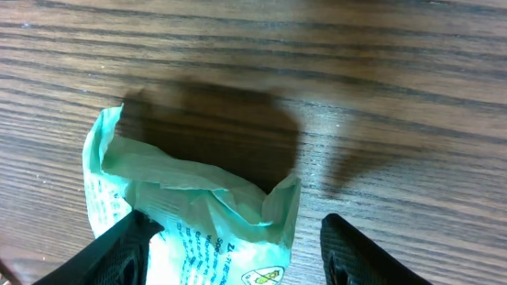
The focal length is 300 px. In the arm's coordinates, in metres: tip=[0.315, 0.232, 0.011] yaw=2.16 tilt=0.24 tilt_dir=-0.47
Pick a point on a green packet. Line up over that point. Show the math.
Green packet: at (221, 245)
Spot straight below the gripper: (241, 227)
Error right in the image ≈ -0.004 m
Error up in the image ≈ 0.005 m (as if seen from straight overhead; perspective puts the point's pixel below the landing spot)
Image right, in the arm's axes = (cos(yaw), sin(yaw)) = (cos(2.16), sin(2.16)) = (-0.556, 0.831)
Image up, in the arm's axes = (-sin(yaw), cos(yaw)) = (-0.831, -0.556)
Move = error right · image right + error up · image up = -0.004 · (-0.556, 0.831) + 0.005 · (-0.831, -0.556) = (-0.002, -0.006) m
Target = tip + move = (0.315, 0.232) + (-0.002, -0.006) = (0.313, 0.226) m
Length of the move = √((-0.002)² + (-0.006)²) = 0.006 m
Lined up before moving (within 0.02 m)? 0.006 < 0.02, so yes
